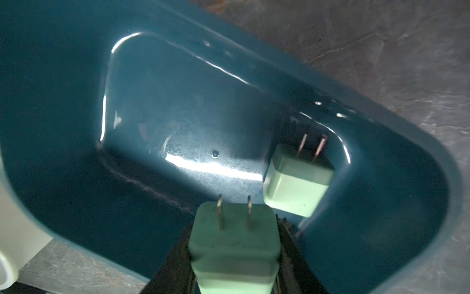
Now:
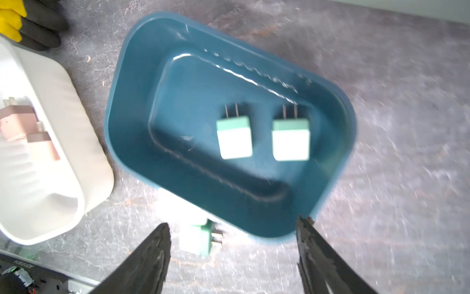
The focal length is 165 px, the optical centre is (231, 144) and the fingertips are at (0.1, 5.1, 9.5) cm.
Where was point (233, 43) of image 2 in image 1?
[219, 34]
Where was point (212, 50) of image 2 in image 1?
[185, 33]
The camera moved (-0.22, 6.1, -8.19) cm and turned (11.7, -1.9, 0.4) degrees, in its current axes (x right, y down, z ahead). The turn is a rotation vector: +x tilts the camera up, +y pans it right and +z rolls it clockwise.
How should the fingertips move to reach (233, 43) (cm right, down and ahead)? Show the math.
Match in image 1: (219, 34)
Lens distortion: small, but non-square pixels can throw off triangulation
Estimated depth ≈ 15.2 cm
Right of the camera ≈ 0.2 cm
Down from the camera ≈ -8.7 cm
From the fingertips = (right, down, depth) - fingertips = (0.2, -8.7, 15.2) - (0.1, 5.1, 9.5) = (0.1, -13.8, 5.7) cm
Would the fingertips close on that exact spot? no
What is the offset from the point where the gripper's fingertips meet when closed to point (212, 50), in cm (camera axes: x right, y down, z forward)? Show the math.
Match in image 1: (185, 33)
Lens distortion: small, but non-square pixels can throw off triangulation
Estimated depth ≈ 19.9 cm
Right of the camera ≈ -2.4 cm
Down from the camera ≈ -10.6 cm
From the fingertips = (right, down, depth) - fingertips = (-2.4, -10.6, 19.9) - (0.1, 5.1, 9.5) = (-2.5, -15.7, 10.4) cm
Would the fingertips close on that exact spot? no
